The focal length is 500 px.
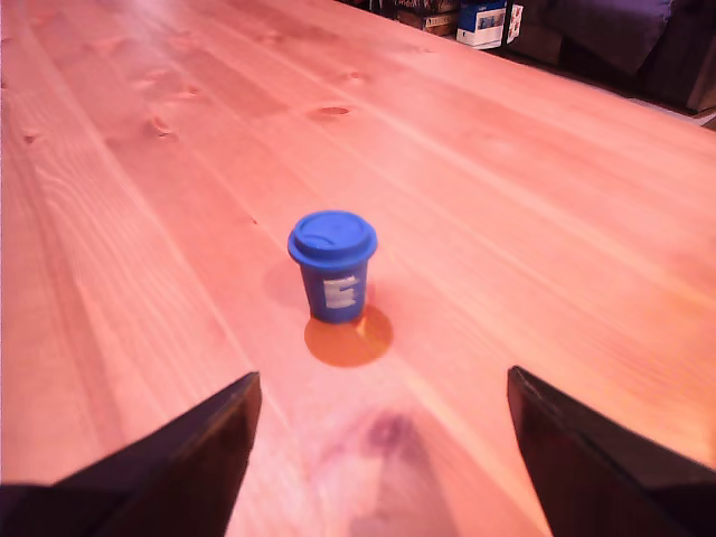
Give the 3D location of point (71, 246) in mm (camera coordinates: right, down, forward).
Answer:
(-154, -14, 269)

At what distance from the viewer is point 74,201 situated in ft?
0.995

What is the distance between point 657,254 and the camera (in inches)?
10.00

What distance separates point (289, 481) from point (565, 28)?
2.868 meters

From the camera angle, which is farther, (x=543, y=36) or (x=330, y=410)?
(x=543, y=36)

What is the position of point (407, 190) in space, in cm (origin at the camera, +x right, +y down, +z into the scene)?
(2.8, -5.0, 30.8)

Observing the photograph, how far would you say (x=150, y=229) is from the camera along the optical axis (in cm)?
28.0

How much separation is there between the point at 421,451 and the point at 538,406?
77 millimetres

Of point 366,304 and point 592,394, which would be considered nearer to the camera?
point 592,394

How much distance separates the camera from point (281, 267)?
0.251 m

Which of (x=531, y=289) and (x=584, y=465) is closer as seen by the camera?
(x=584, y=465)

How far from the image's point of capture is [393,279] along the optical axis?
24.3cm

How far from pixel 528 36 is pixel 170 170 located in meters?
2.838

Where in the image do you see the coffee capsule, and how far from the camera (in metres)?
(332, 265), 0.192 metres

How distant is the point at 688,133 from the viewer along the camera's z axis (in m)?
0.361

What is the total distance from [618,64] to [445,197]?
8.366ft

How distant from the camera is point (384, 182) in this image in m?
0.316

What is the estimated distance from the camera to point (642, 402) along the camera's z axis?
186 mm
